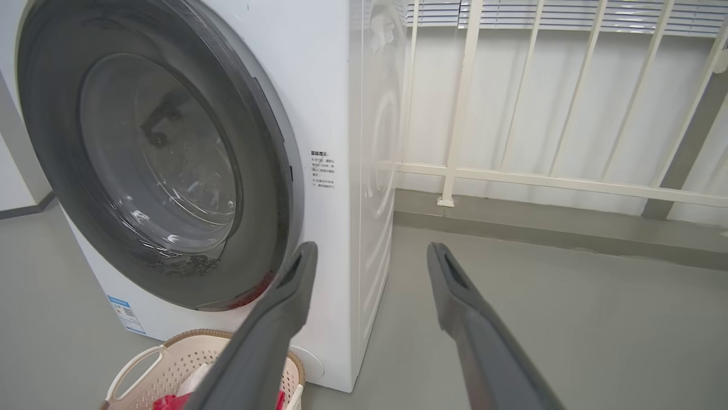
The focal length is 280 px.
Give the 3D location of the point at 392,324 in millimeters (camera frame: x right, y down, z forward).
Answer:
(80, 307, 713)

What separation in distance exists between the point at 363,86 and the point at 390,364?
1.874 feet

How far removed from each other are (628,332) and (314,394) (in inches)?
31.36

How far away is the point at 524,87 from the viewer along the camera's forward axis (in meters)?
0.985

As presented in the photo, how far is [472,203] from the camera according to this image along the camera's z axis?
4.027 feet

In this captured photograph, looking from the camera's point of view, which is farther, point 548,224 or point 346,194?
point 548,224

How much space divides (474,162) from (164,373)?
1184 mm

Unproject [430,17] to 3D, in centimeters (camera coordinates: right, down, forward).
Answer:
(24.6, -65.9, 97.5)

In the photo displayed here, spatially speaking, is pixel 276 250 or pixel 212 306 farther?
pixel 212 306

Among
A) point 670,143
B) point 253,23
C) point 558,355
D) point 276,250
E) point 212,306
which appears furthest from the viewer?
point 670,143

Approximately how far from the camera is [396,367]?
61.0 cm

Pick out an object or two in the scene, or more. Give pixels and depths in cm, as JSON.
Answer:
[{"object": "washing machine", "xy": [335, 114], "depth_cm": 31.1}]

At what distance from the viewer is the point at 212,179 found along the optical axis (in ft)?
1.489

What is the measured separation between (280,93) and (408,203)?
3.075 feet

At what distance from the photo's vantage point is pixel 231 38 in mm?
287

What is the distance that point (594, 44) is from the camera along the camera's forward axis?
34.40 inches

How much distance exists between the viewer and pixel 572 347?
65.5 cm

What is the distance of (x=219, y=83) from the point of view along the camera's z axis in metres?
0.285
